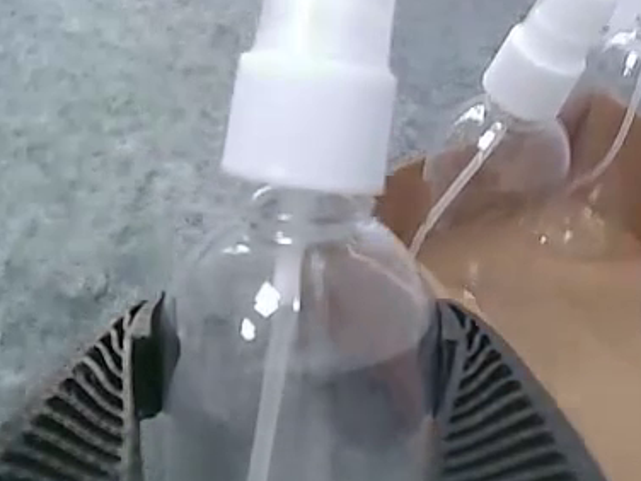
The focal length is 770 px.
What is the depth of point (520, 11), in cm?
50.7
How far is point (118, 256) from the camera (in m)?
0.29
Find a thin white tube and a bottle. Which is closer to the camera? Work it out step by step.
Thin white tube: at (290, 256), depth ≈ 10.9 cm
Bottle: at (500, 152), depth ≈ 22.5 cm
Comparison: 10.9 < 22.5
Closer: thin white tube
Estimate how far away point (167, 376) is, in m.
0.12
